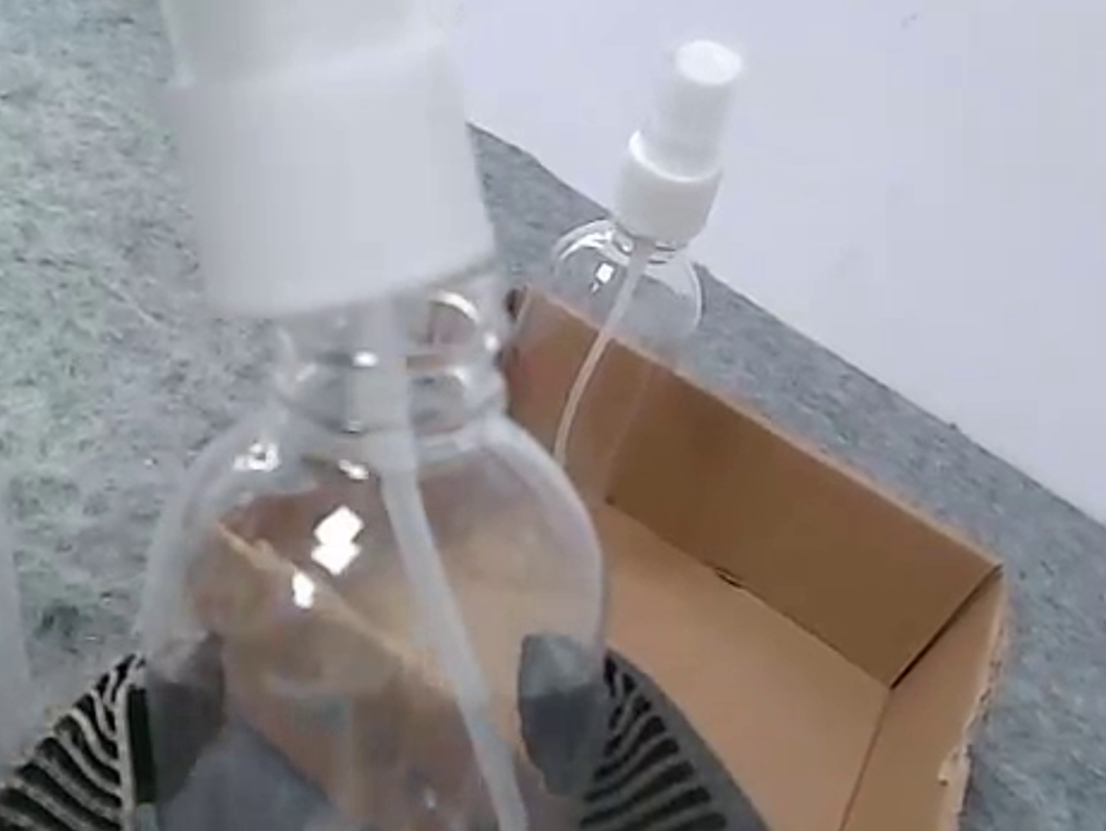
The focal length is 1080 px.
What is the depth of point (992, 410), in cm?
45.4
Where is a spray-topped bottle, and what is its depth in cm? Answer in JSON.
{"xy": [374, 590], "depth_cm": 9.5}
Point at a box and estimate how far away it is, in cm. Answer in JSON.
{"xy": [810, 619], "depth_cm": 33.4}
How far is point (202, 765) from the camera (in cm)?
10.7
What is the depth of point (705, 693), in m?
0.304
